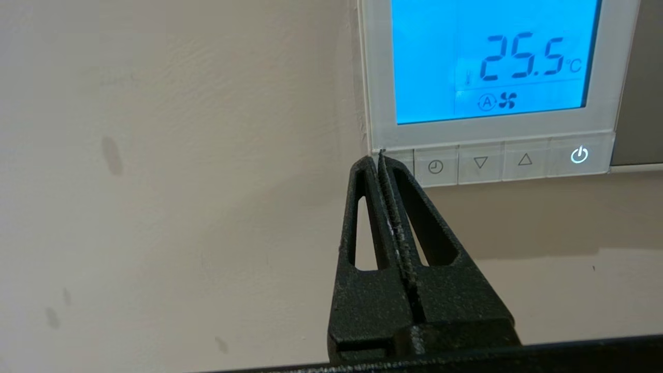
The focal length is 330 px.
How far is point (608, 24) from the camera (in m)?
0.100
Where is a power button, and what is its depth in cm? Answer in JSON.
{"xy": [578, 155], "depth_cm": 11.3}
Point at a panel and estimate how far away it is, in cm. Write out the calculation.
Position in the image: (377, 78)
Edges: (366, 95), (626, 75)
Apparent size = sqrt((626 - 366)^2 + (95 - 75)^2) = 261 px
Real size ≈ 8.2 cm
Distance from the camera = focal length * real size / apparent size = 330 * 8.2 / 261 = 10.4 cm
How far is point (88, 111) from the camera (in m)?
0.131
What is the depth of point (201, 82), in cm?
12.6
